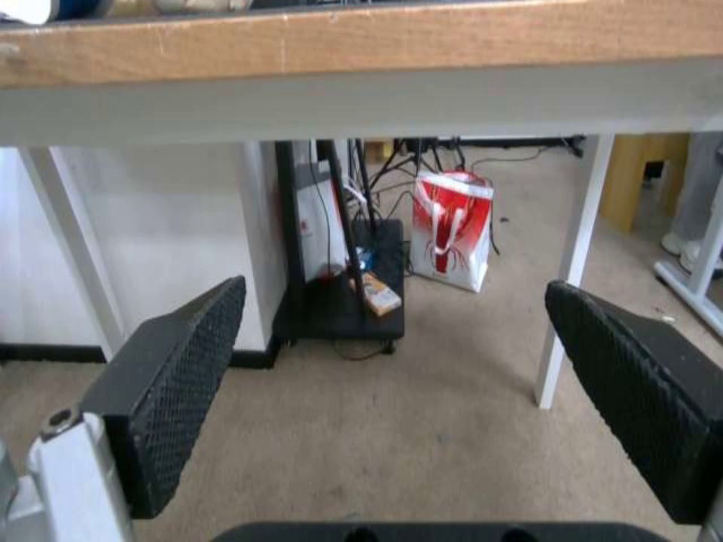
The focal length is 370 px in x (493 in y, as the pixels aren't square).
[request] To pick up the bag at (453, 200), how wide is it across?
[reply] 0.28 metres
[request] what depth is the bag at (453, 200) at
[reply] 1.31 metres
